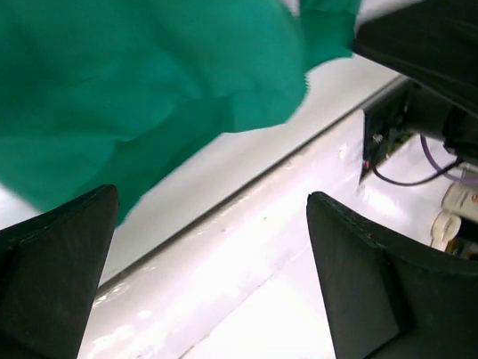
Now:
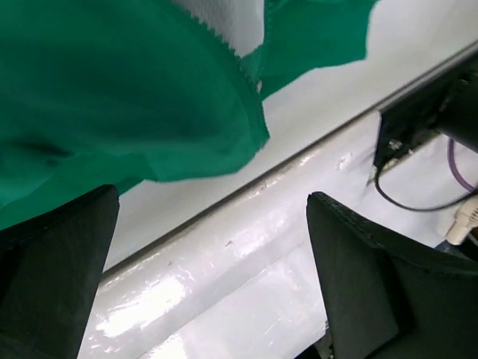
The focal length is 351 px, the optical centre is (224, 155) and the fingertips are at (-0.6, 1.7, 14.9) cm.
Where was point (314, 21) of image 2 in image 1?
[319, 26]
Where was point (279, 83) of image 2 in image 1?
[306, 66]
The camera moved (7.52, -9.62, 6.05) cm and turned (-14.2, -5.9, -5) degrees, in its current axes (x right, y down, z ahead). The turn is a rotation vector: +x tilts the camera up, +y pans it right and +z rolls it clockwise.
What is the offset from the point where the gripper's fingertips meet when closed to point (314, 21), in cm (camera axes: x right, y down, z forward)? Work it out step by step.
In image 1: (319, 26)
Lens distortion: small
With the camera's turn undone = (319, 26) rotated by (14.2, 5.9, 5) degrees = (393, -80)
Parallax in y = -80 − 21 = -101 px
Pixels from centre = -80 − 155 = -235 px
Depth = (focal length × move down − pixels from centre × move ahead) / parallax = (351 × (-9.62) − (-235) × 6.05) / (-101) = (-3376.62 − (-1421.75)) / (-101) = -1954.87 / (-101) = 19.4 cm
Right of the camera = (x − centre x) × depth / focal length = (314 − 224) × 19.4 / 351 = 5.0 cm
Down from the camera = (y − centre y) × depth / focal length = (21 − 155) × 19.4 / 351 = -7.4 cm
From the fingertips = (right, down, depth) − fingertips = (5.0, -7.4, 19.4) − (-0.6, 1.7, 14.9) = (5.6, -9.1, 4.5) cm
Is that point where the fingertips would close? no
